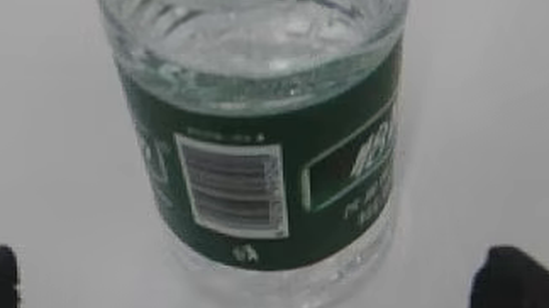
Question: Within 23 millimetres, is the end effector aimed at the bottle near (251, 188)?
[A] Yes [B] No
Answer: A

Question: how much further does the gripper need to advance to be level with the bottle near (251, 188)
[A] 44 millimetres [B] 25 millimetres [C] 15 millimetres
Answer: A

